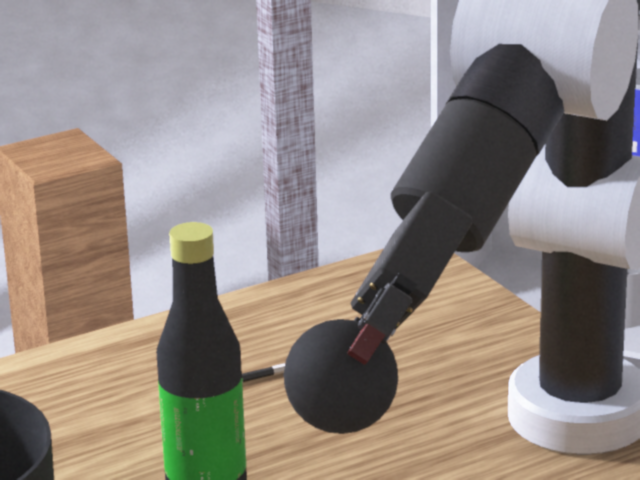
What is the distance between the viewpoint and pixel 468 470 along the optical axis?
152.8 cm

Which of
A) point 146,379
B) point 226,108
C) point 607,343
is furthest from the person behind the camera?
point 226,108

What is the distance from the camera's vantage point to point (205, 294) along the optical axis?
139.2 cm

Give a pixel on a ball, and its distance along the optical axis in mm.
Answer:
(338, 379), 1133 mm

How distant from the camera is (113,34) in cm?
478.6

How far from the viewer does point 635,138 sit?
109.33 inches

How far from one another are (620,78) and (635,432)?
392 mm

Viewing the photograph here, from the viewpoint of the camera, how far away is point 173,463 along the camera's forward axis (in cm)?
144.3

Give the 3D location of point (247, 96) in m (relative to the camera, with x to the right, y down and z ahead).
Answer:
(-0.160, -0.316, 4.412)

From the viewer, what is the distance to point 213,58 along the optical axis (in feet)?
15.18

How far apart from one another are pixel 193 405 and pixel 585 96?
0.38 meters

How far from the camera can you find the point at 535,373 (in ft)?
5.21

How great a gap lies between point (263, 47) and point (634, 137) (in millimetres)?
714

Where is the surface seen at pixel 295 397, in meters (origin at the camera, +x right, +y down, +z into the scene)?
(-0.014, 0.090, 1.149)

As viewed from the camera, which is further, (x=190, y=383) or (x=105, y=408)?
(x=105, y=408)

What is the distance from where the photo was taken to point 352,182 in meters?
3.99

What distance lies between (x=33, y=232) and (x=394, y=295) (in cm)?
199.1

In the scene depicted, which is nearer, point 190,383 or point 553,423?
point 190,383
